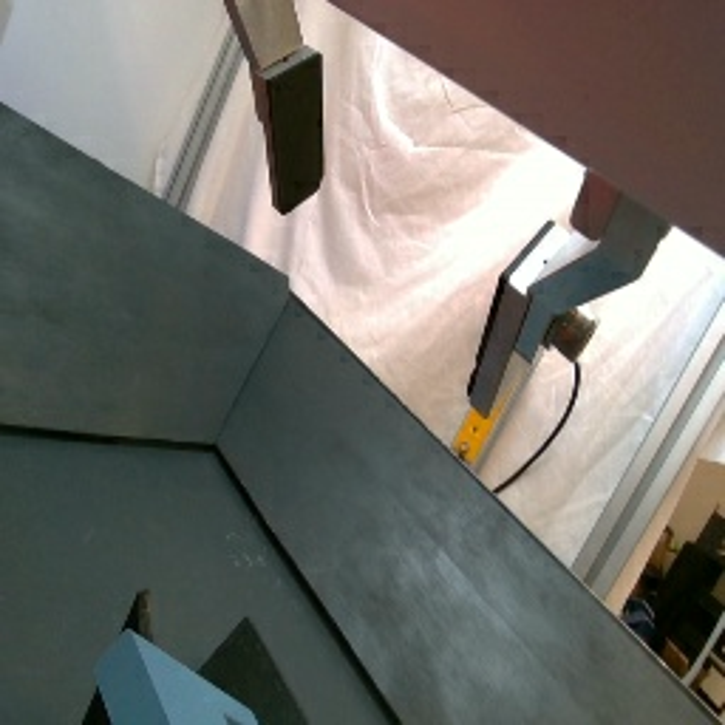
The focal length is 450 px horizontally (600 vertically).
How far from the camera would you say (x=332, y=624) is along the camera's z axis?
16.55 inches

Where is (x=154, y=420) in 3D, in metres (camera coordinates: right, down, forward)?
(-0.208, 0.043, 0.460)

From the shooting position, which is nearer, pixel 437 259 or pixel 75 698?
pixel 75 698

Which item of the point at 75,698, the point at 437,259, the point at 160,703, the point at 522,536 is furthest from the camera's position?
the point at 437,259

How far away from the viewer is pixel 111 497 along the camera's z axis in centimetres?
37.5

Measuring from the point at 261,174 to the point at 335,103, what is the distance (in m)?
0.196

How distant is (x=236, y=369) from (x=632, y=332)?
1.598 ft

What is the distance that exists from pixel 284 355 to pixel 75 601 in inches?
13.86

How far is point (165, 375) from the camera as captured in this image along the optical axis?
1.568 ft

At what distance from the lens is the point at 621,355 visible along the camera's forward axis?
1.734 feet

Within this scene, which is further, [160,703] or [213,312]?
[213,312]

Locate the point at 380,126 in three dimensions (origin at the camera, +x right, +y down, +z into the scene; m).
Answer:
(0.046, -0.309, 0.762)

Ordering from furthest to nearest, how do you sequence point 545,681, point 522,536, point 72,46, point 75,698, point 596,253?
point 72,46 → point 522,536 → point 545,681 → point 75,698 → point 596,253

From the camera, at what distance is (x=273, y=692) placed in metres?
0.287

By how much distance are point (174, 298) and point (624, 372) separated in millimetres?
528

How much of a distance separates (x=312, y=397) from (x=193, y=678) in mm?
370

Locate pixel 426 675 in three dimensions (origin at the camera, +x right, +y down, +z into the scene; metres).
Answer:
(0.064, 0.206, 0.391)

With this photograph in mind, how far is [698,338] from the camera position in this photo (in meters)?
0.493

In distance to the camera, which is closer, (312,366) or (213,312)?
(213,312)

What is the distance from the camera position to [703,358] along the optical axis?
18.69 inches

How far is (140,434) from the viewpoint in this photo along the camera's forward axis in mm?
444

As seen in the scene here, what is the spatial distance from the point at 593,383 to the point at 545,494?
11.8cm

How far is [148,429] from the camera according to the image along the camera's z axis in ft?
1.489
